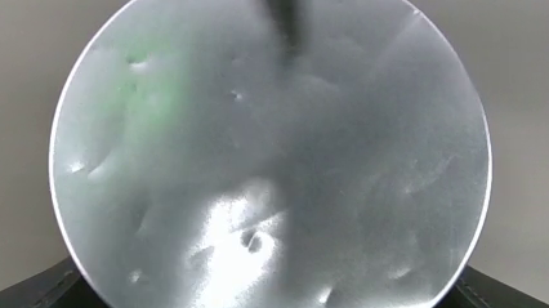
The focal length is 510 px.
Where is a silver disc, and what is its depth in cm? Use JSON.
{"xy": [271, 210], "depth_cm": 8.9}
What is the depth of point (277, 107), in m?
0.09
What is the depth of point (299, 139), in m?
0.09
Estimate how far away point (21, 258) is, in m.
0.15
